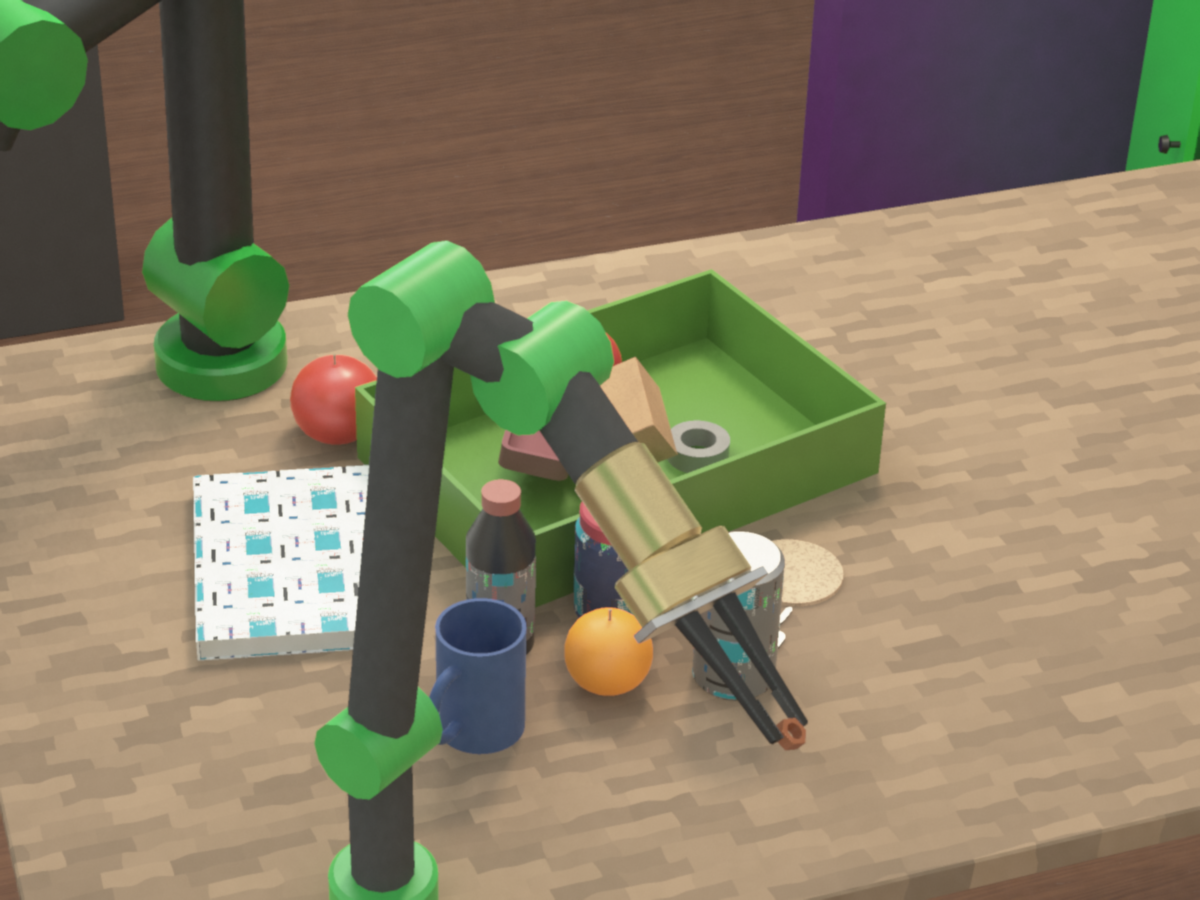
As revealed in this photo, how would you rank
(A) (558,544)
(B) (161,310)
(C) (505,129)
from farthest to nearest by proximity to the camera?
(C) (505,129), (B) (161,310), (A) (558,544)

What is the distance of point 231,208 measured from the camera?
2.22m

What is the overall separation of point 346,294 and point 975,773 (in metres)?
0.85

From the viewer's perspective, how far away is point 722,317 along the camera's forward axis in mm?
2372

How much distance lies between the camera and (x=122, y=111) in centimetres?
464.9

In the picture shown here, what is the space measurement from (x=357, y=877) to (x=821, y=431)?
2.050 feet

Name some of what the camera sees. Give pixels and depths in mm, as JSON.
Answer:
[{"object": "bottle", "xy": [503, 553], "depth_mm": 1956}]

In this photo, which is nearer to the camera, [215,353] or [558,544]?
[558,544]

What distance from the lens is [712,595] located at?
1464 mm

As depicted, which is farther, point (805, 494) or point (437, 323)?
point (805, 494)

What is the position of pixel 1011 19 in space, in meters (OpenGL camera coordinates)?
(0.633, 0.663, -3.904)

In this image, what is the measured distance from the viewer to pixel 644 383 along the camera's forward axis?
2.13 m

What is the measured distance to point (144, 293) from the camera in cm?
414.2

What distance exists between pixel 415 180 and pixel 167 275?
87.50 inches

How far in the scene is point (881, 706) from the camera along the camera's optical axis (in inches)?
78.18

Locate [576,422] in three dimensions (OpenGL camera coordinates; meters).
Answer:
(-0.014, 0.016, -1.472)

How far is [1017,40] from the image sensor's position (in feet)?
12.89

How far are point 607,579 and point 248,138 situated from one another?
52.9 cm
